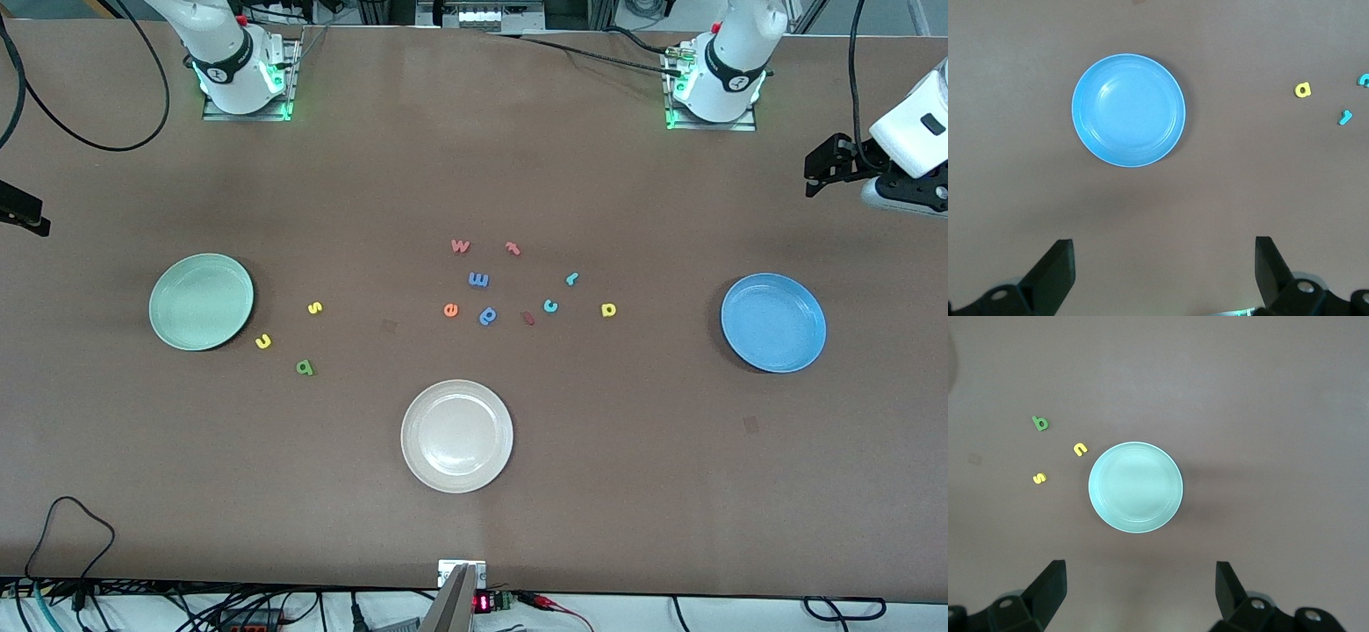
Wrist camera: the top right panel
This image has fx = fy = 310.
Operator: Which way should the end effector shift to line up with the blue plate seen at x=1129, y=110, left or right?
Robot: left
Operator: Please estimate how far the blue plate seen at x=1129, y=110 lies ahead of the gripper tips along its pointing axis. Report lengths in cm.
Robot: 39
